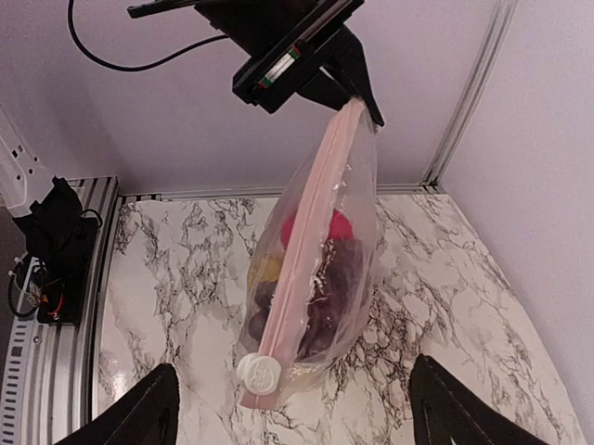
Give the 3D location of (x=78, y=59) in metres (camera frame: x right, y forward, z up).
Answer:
(-0.345, 0.399, 0.263)

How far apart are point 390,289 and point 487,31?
0.551 metres

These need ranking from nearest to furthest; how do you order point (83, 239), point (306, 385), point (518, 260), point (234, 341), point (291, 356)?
point (291, 356)
point (306, 385)
point (234, 341)
point (83, 239)
point (518, 260)

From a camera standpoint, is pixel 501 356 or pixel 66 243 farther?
pixel 501 356

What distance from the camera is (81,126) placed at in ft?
1.585

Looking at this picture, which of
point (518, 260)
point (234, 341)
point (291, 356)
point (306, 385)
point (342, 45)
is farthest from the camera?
point (518, 260)

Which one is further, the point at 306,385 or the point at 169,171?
the point at 169,171

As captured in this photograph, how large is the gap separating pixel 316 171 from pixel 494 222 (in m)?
0.595

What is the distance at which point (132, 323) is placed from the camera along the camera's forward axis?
0.375 meters

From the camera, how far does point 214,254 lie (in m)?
0.480

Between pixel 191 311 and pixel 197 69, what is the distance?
374mm

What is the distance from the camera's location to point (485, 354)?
40.7 centimetres

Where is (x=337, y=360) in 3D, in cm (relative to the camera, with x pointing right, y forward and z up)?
(6.2, 38.1, -17.9)

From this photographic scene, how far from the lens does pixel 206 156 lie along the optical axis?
590 mm

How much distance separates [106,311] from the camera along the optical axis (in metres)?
0.377

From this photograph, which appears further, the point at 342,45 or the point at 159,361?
the point at 159,361

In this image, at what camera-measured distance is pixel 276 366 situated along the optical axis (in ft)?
0.402

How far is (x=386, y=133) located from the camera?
63.4 centimetres

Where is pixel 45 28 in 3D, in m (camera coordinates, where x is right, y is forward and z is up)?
(-0.389, 0.341, 0.306)

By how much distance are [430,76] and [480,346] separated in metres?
0.503

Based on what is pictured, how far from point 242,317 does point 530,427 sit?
475 millimetres

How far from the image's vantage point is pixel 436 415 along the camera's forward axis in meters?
0.076

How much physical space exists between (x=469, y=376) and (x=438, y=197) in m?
0.419
